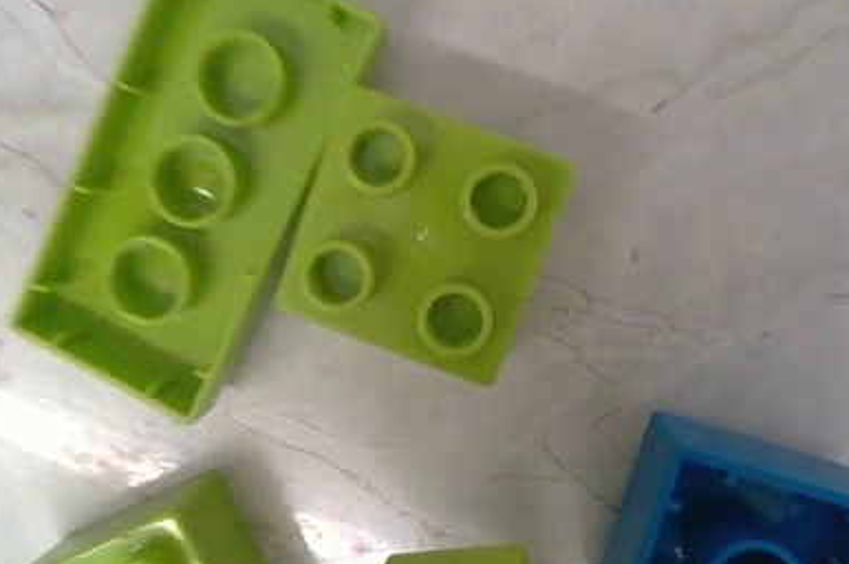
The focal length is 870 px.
- If you reflected this image in a mirror held along its bottom edge, would the reflection show the lime green lego at x=177, y=551 to the left or right of the blue lego at x=770, y=551?
= left
- Say someone nudges the lime green lego at x=177, y=551 straight away from the middle of the picture. Would it slide left or right?
= left
- When the square lime brick at x=426, y=221 and the blue lego at x=770, y=551 are slid together sideways, which edge of the square lime brick at x=426, y=221 makes contact, left or right?
= right
- If rows were numbered upward starting from the bottom edge, which of the square lime brick at x=426, y=221 or the blue lego at x=770, y=551 would be in a higher-numbered row?
= the square lime brick
